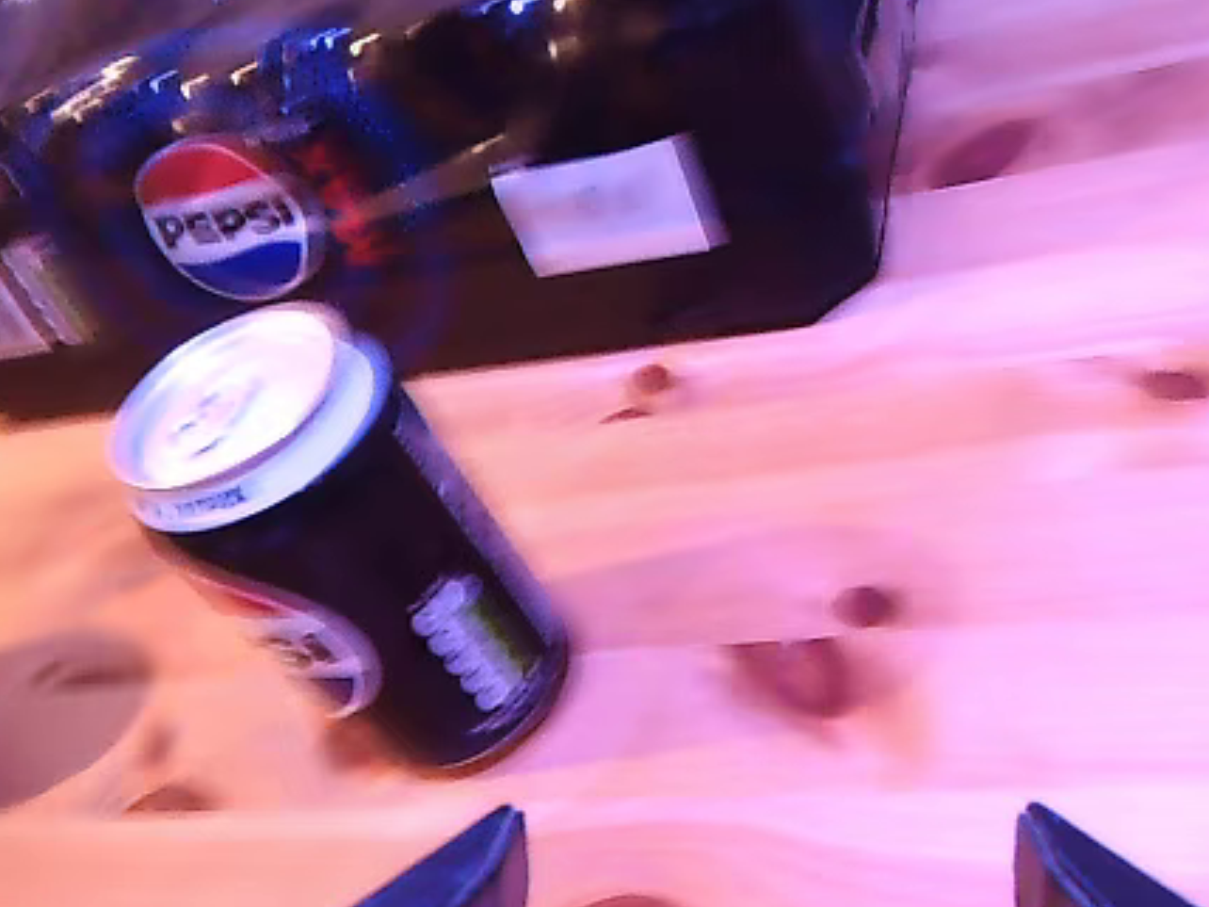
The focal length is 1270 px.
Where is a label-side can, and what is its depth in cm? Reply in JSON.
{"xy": [283, 470], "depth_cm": 26.3}
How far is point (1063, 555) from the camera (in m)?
0.32
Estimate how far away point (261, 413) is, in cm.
26.9
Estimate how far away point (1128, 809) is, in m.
0.28
